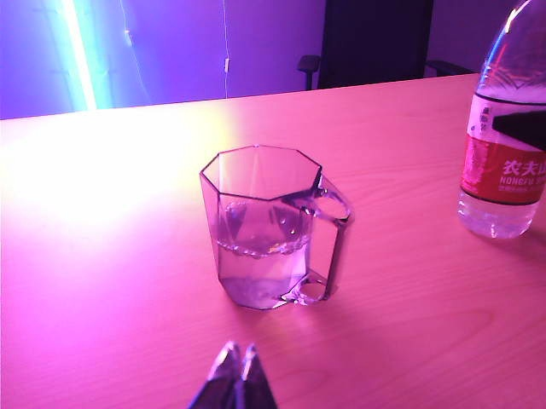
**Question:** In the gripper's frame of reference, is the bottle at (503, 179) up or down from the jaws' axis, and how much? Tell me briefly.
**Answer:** Move the gripper 6.2 cm down.

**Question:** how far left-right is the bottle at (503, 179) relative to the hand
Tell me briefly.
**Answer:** Around 19.7 cm right.

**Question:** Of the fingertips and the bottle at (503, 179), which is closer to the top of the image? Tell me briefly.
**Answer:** The bottle at (503, 179) is closer to the top edge than the fingertips.

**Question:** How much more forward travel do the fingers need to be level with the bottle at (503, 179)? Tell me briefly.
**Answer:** Close to 23.9 cm.

